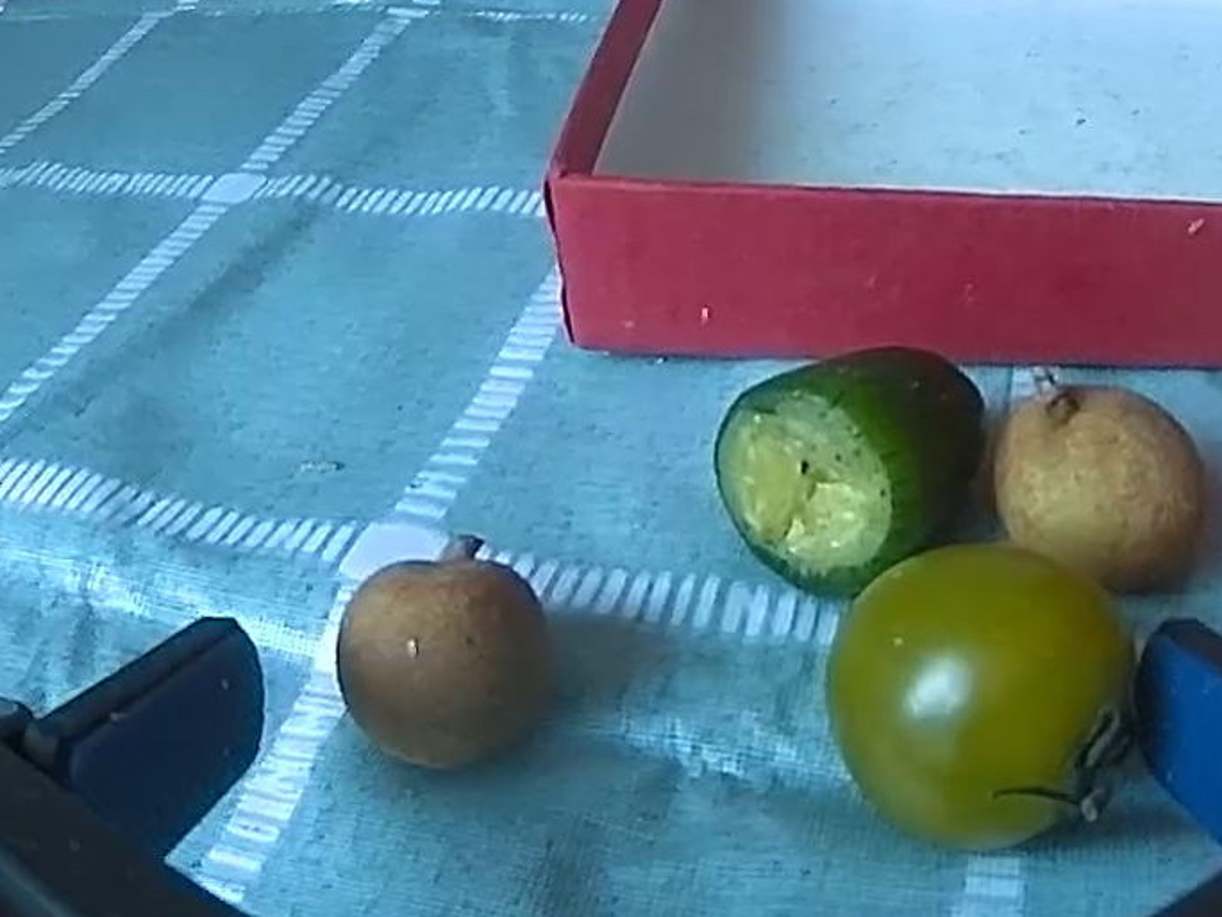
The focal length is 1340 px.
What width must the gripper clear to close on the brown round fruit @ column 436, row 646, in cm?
Approximately 2.6 centimetres.
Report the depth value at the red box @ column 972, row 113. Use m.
The camera is 0.293 metres from the red box @ column 972, row 113.
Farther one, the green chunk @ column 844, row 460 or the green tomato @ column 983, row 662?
Farther: the green chunk
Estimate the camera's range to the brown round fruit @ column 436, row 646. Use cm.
Close to 14.8 centimetres.
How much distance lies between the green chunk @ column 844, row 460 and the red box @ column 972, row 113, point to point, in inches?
That's roughly 5.7 inches.
